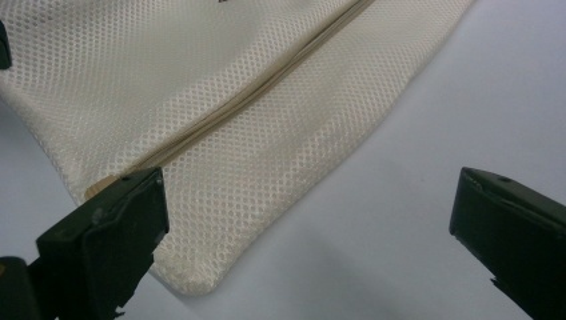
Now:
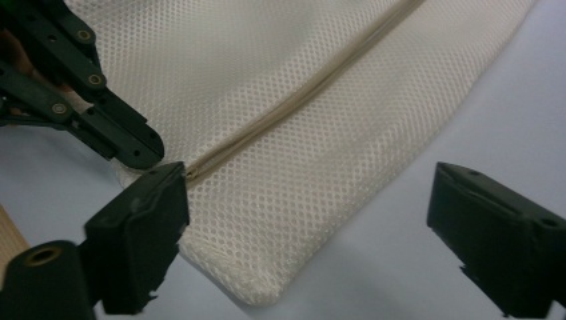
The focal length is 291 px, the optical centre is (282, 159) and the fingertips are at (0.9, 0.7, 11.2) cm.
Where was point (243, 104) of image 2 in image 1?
[187, 104]
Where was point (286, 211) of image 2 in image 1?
[224, 204]
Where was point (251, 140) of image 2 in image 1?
[195, 140]
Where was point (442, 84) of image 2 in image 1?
[380, 80]
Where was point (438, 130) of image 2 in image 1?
[376, 123]
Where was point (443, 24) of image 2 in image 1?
[384, 26]
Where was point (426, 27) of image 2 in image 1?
[368, 29]
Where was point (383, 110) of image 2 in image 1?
[323, 106]
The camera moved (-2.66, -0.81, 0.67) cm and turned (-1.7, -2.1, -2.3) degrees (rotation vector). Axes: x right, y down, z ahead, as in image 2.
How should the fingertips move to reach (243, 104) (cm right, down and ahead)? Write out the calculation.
Same point in image 1: (187, 104)
Lens distortion: small
Corrected for the turn = (187, 104) rotated by (1.7, 2.1, 2.3) degrees = (201, 92)
Shift in x = 201 - 243 = -42 px
Pixels from centre = 201 - 282 = -81 px
Depth = (focal length * move right - pixels from centre * move ahead) / shift = (291 * (-2.66) - (-81) * 0.67) / (-42) = (-774.06 - (-54.27)) / (-42) = -719.79 / (-42) = 17.1 cm
Right of the camera = (x - centre x) * depth / focal length = (243 - 282) * 17.1 / 291 = -2.3 cm
Down from the camera = (y - centre y) * depth / focal length = (104 - 159) * 17.1 / 291 = -3.2 cm
From the fingertips = (right, down, depth) - fingertips = (-2.3, -3.2, 17.1) - (0.9, 0.7, 11.2) = (-3.2, -3.9, 5.9) cm
Would the fingertips close on that exact spot? no
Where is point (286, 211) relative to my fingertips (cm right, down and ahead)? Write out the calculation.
Same point in image 1: (224, 204)
Lens distortion: small
Corrected for the turn = (224, 204) rotated by (1.7, 2.1, 2.3) degrees = (234, 193)
Shift in x = 234 - 286 = -52 px
Pixels from centre = 234 - 282 = -48 px
Depth = (focal length * move right - pixels from centre * move ahead) / shift = (291 * (-2.66) - (-48) * 0.67) / (-52) = (-774.06 - (-32.16)) / (-52) = -741.9 / (-52) = 14.3 cm
Right of the camera = (x - centre x) * depth / focal length = (286 - 282) * 14.3 / 291 = 0.2 cm
Down from the camera = (y - centre y) * depth / focal length = (211 - 159) * 14.3 / 291 = 2.6 cm
From the fingertips = (right, down, depth) - fingertips = (0.2, 2.6, 14.3) - (0.9, 0.7, 11.2) = (-0.7, 1.9, 3.1) cm
Would the fingertips close on that exact spot? no
